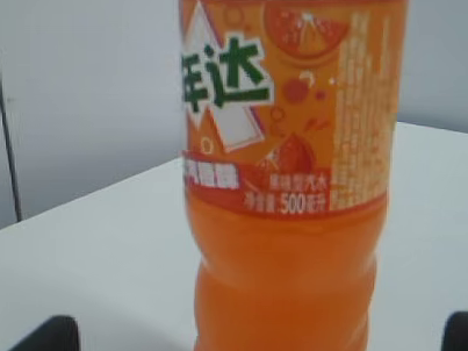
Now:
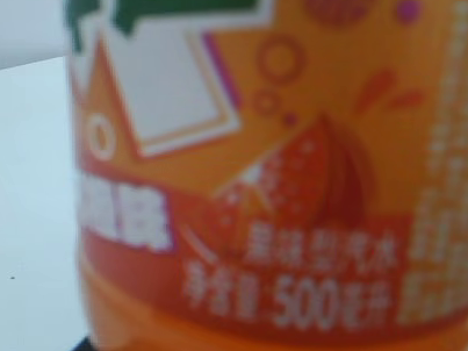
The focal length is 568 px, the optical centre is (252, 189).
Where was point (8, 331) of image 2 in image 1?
out of view
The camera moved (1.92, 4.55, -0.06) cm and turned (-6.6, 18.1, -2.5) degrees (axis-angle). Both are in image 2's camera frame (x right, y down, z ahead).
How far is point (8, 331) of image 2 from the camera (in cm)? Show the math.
Match in image 1: out of view, so can't triangulate
Estimated depth ≈ 25.8 cm
